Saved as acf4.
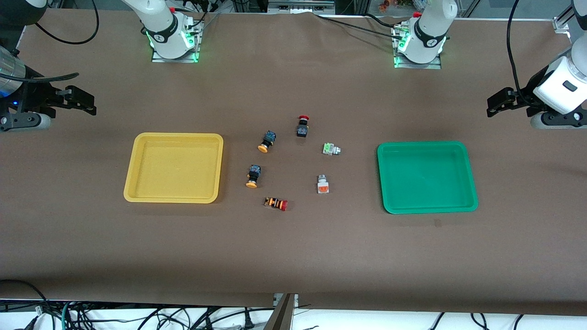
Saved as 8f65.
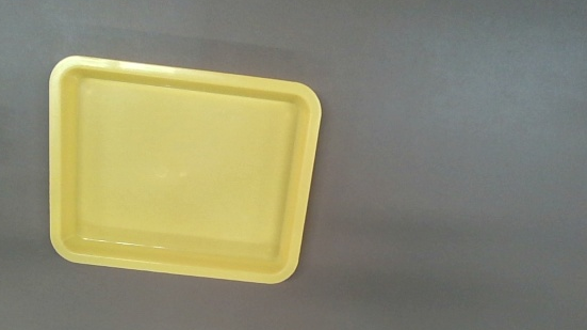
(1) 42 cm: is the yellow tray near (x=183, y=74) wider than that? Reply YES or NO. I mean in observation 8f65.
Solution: NO
